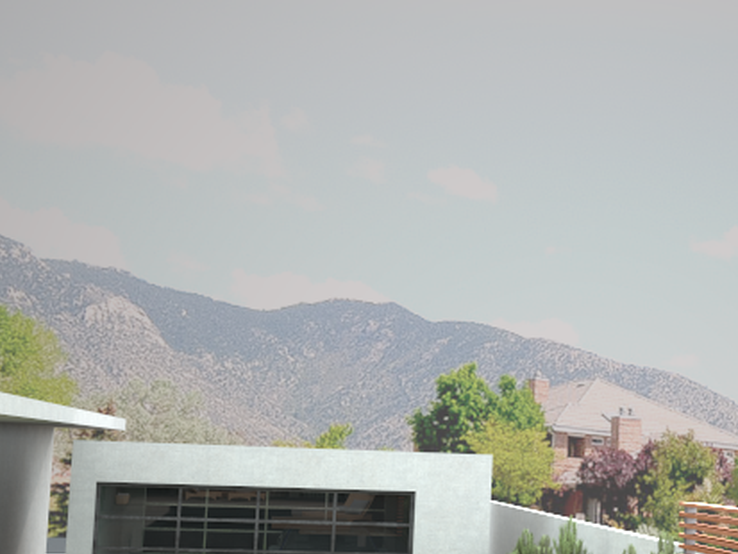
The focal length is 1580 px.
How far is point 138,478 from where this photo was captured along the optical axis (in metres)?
26.2

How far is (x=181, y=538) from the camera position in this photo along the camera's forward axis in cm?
2625

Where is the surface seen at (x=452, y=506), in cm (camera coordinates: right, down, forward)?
(142, 386, 2643)

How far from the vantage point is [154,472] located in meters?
26.2

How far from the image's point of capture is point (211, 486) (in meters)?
26.3

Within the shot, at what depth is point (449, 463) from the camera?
2650 centimetres

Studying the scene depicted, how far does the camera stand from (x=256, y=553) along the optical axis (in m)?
26.3

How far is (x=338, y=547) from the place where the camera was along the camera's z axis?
86.6ft

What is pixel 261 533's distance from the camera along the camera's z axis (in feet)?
86.4

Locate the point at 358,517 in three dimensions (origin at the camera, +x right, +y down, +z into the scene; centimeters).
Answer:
(-16, 401, 2646)

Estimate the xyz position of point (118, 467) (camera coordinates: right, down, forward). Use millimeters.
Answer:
(-3974, 3083, 26162)

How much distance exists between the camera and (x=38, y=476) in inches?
1324
